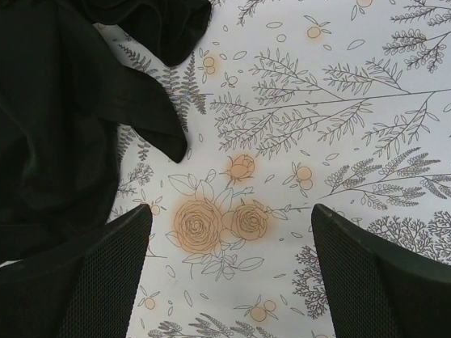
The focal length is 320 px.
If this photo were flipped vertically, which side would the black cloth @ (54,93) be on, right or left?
Left
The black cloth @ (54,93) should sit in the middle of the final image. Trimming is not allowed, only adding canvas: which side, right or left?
Left
